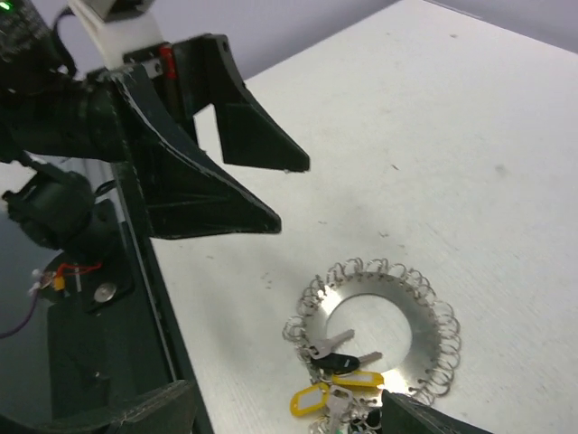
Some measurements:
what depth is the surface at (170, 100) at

228 mm.

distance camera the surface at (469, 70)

510 mm.

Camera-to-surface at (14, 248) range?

569 mm.

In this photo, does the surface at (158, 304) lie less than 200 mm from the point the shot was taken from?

No.

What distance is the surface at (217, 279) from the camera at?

432 mm.

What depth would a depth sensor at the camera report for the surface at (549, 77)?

463 mm.

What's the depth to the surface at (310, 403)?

323 mm.

